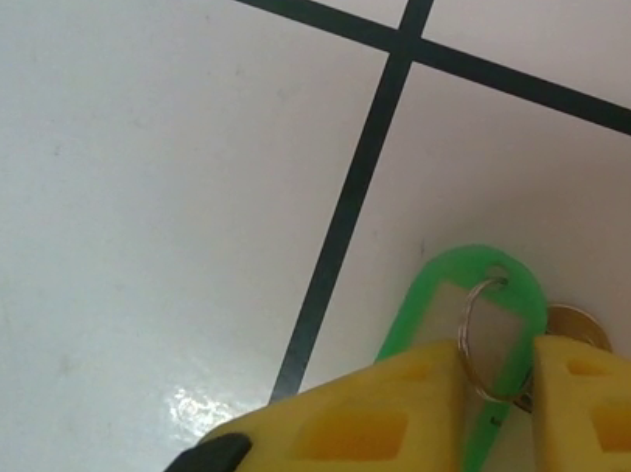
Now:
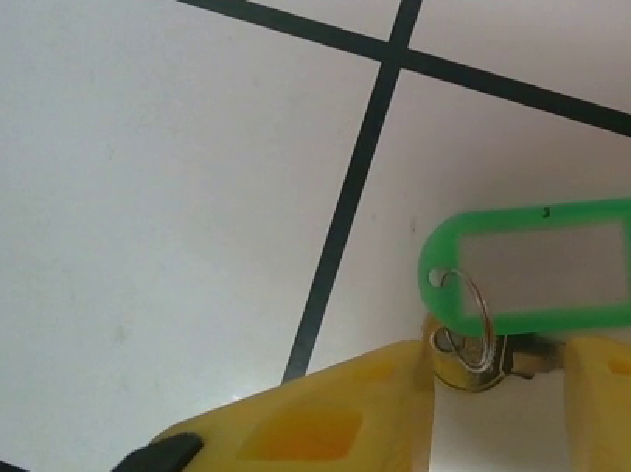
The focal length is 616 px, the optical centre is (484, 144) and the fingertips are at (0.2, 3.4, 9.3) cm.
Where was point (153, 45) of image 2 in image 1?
[112, 22]
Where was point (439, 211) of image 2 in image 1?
[451, 232]
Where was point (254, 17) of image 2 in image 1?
out of view
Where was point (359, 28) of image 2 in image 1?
[364, 12]
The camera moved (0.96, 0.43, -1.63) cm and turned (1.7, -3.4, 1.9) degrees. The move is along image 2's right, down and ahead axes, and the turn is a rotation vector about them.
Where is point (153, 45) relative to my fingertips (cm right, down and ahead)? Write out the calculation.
In image 1: (112, 22)
Lens distortion: small
With the camera's turn undone = (112, 22) rotated by (-1.7, 3.4, -1.9) degrees = (159, 56)
Parallax in y = 56 - 45 = 11 px
Pixels from centre = 56 - 144 = -88 px
Depth = (focal length * move down - pixels from centre * move ahead) / parallax = (616 * 0.43 - (-88) * (-1.63)) / 11 = (264.88 - 143.44) / 11 = 121.44 / 11 = 11.0 cm
Right of the camera = (x - centre x) * depth / focal length = (153 - 484) * 11.0 / 616 = -5.9 cm
Down from the camera = (y - centre y) * depth / focal length = (45 - 144) * 11.0 / 616 = -1.8 cm
From the fingertips = (right, down, depth) - fingertips = (-5.9, -1.8, 11.0) - (0.2, 3.4, 9.3) = (-6.1, -5.2, 1.7) cm
Would closing now pinch that exact spot? no
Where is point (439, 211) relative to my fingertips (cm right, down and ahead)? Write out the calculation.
In image 1: (451, 232)
Lens distortion: small
With the camera's turn undone = (451, 232) rotated by (-1.7, 3.4, -1.9) degrees = (491, 251)
Parallax in x = 491 - 439 = 52 px
Pixels from centre = 491 - 484 = 7 px
Depth = (focal length * move right - pixels from centre * move ahead) / parallax = (616 * 0.96 - 7 * (-1.63)) / 52 = (591.36 - (-11.41)) / 52 = 602.77 / 52 = 11.6 cm
Right of the camera = (x - centre x) * depth / focal length = (439 - 484) * 11.6 / 616 = -0.8 cm
Down from the camera = (y - centre y) * depth / focal length = (211 - 144) * 11.6 / 616 = 1.3 cm
From the fingertips = (right, down, depth) - fingertips = (-0.8, 1.3, 11.6) - (0.2, 3.4, 9.3) = (-1.0, -2.1, 2.3) cm
Would closing now pinch that exact spot? no
